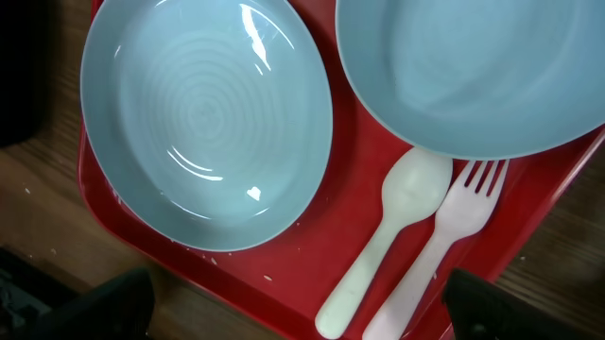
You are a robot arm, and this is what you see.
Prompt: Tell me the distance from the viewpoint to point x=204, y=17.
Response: about 7.7 inches

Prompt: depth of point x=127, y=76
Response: about 8.7 inches

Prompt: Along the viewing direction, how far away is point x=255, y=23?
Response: about 7.3 inches

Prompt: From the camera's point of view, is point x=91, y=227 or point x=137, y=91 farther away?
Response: point x=91, y=227

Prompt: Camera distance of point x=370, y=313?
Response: about 8.6 inches

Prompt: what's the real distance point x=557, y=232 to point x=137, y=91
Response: about 11.3 inches

